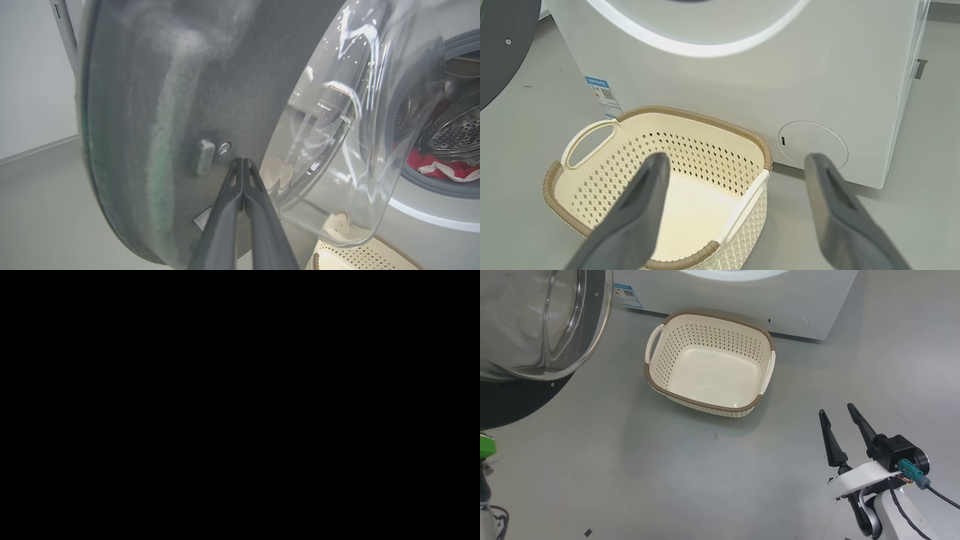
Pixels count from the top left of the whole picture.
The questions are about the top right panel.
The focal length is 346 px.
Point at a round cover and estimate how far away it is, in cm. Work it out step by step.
Position in the image: (812, 142)
Edges: (778, 144), (845, 144)
Size in pixels = 845 - 778 = 67 px
Physical size ≈ 10.3 cm
Distance = focal length * physical size / size in pixels = 346 * 10.3 / 67 = 53.2 cm
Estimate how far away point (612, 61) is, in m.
0.606
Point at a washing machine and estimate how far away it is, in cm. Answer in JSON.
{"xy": [766, 55], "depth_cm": 45.4}
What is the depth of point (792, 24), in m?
0.408
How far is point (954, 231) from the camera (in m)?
0.487
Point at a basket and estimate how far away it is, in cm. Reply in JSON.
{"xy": [692, 120], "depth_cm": 54.7}
